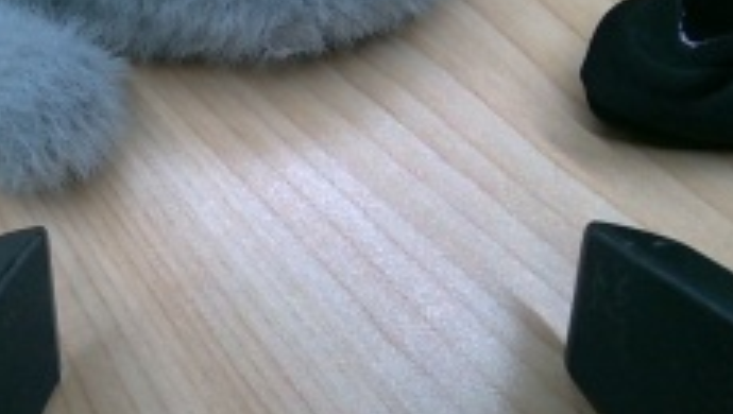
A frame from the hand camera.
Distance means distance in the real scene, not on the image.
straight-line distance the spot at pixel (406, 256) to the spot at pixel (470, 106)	34 millimetres.
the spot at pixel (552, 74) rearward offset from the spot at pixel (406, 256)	24 millimetres.
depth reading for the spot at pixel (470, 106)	132 millimetres.
